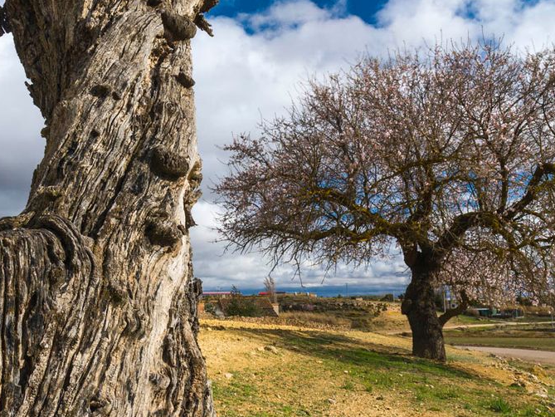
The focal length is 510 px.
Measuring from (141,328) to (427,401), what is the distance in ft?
26.1

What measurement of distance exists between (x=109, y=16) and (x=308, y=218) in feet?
32.2

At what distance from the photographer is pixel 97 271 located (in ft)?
9.14

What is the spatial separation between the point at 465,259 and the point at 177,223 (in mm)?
13738

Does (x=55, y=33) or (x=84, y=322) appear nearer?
(x=84, y=322)

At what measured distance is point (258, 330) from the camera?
51.4ft

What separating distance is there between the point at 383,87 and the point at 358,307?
837 inches

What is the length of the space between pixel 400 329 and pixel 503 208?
20926mm

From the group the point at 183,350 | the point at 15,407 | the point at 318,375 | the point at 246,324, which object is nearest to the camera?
the point at 15,407

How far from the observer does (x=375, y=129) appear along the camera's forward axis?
1416 cm

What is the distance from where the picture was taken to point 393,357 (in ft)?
47.2

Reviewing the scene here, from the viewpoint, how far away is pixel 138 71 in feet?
13.4

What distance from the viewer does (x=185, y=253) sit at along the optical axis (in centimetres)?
356

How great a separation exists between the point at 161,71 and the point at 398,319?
32.1 meters

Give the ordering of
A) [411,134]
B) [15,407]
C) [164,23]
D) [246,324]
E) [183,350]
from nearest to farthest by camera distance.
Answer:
[15,407]
[183,350]
[164,23]
[411,134]
[246,324]

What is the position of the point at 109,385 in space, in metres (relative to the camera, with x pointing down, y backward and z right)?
(0.93, -2.66, -0.88)

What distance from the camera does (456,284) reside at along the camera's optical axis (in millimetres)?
15654

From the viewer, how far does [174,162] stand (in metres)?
3.48

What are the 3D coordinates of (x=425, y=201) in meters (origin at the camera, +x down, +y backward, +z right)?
(-0.18, -13.38, 3.90)

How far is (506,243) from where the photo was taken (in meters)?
13.5

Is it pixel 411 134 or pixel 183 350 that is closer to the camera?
pixel 183 350

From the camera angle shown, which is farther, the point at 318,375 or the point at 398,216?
the point at 398,216

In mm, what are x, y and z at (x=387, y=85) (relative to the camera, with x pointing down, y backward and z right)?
(-3566, -14802, 3218)
